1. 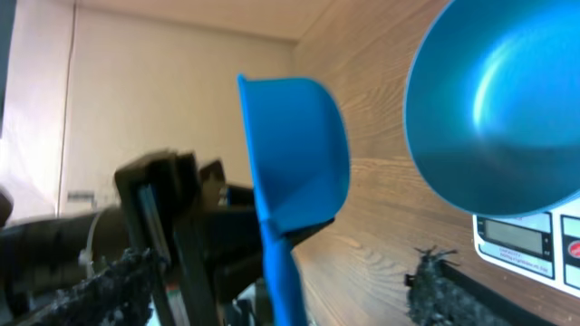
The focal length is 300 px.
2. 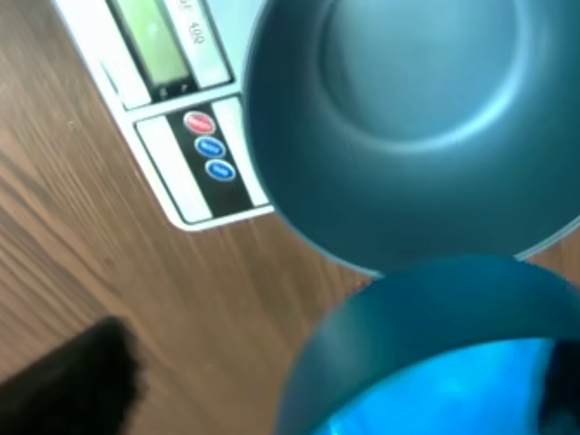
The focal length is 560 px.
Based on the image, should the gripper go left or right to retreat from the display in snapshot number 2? right
